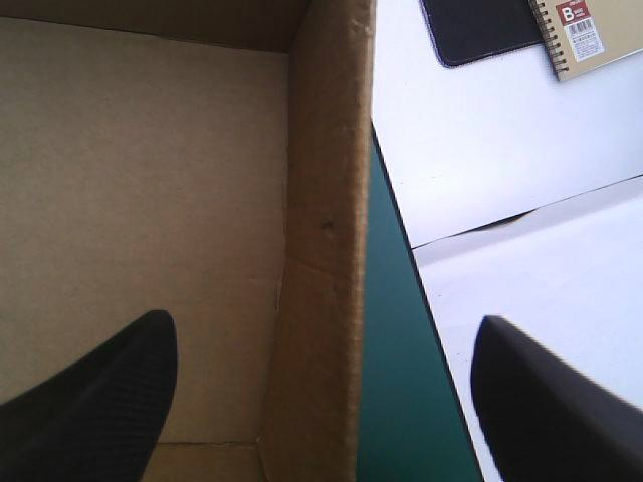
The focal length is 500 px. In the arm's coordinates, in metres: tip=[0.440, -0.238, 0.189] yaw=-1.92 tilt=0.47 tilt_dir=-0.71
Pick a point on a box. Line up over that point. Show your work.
Box: at (184, 173)
Going straight down, the gripper lands at: (279, 303)
Error right in the picture ≈ -0.045 m
Error up in the picture ≈ 0.058 m
Picture right, in the arm's axes = (cos(yaw), sin(yaw)) = (cos(-1.92), sin(-1.92)) = (-0.342, -0.940)
Picture up, in the arm's axes = (-sin(yaw), cos(yaw)) = (0.940, -0.342)
Move = error right × picture right + error up × picture up = -0.045 × (-0.342, -0.940) + 0.058 × (0.940, -0.342) = (0.070, 0.022) m
New position = tip + move = (0.440, -0.238) + (0.070, 0.022) = (0.510, -0.216) m
Length of the move = √(0.070² + 0.022²) = 0.073 m
Lined up before the move (within 0.02 m)? 0.073 ≥ 0.02, so no
